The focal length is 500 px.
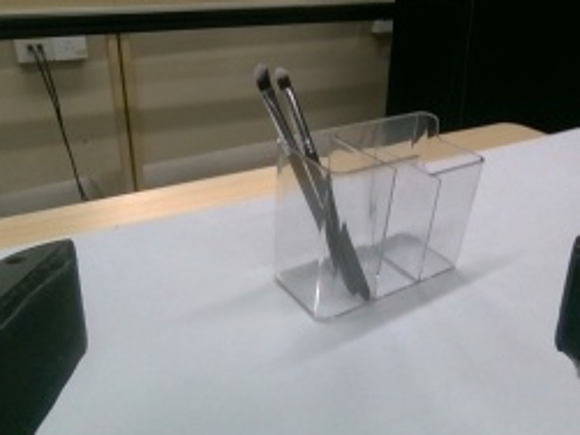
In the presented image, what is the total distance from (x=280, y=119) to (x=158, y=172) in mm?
1513

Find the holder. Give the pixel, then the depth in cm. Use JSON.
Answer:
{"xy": [375, 211], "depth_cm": 28.8}

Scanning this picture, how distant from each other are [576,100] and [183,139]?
108.0 cm

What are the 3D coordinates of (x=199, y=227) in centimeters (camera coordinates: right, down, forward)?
(-7.3, 0.8, 40.0)

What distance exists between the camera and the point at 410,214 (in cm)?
30.6

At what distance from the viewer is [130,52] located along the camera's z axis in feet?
4.508

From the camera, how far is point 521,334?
0.309 m

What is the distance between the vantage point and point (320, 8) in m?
1.204

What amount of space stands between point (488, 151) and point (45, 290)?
578 millimetres

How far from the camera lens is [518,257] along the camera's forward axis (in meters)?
0.385

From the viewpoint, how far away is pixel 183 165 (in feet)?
5.973

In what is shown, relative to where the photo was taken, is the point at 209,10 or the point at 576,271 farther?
the point at 209,10

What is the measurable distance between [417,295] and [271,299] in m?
0.098

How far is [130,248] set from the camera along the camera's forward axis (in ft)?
1.215

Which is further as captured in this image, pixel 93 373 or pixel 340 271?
pixel 340 271

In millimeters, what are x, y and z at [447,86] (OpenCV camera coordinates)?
(468, -391, 1525)

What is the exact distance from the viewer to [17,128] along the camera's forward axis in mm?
1275

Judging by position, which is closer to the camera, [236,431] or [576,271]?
[576,271]

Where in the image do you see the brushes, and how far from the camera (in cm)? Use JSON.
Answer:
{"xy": [306, 172], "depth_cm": 28.0}
